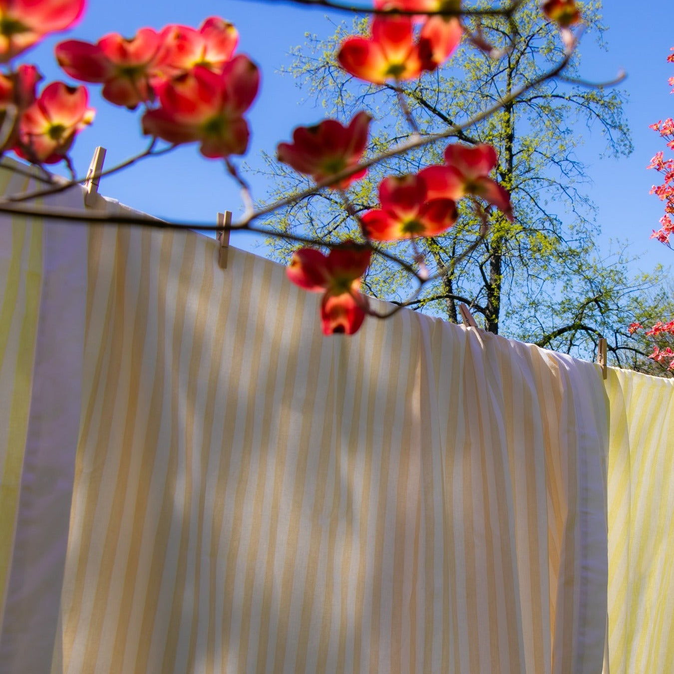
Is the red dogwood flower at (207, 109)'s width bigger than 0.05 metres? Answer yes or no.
Yes.
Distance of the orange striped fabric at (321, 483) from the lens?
Approx. 1.81 metres.
